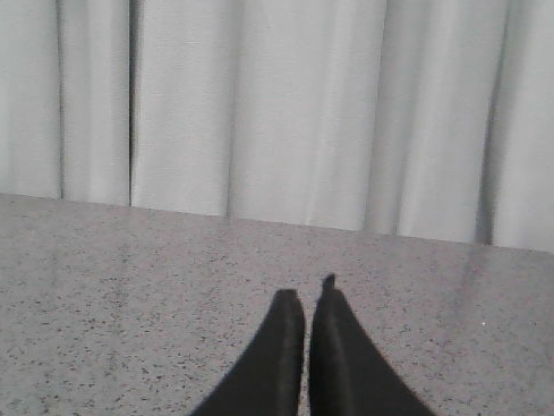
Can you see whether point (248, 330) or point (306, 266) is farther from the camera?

Point (306, 266)

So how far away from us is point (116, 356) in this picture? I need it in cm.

Roughly 36.5 centimetres

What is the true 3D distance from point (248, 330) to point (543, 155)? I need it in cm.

Roughly 40.6 centimetres

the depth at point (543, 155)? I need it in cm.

Roughly 61.3 centimetres

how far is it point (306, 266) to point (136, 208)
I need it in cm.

Roughly 21.9 centimetres

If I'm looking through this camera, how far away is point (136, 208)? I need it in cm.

Roughly 63.5 centimetres

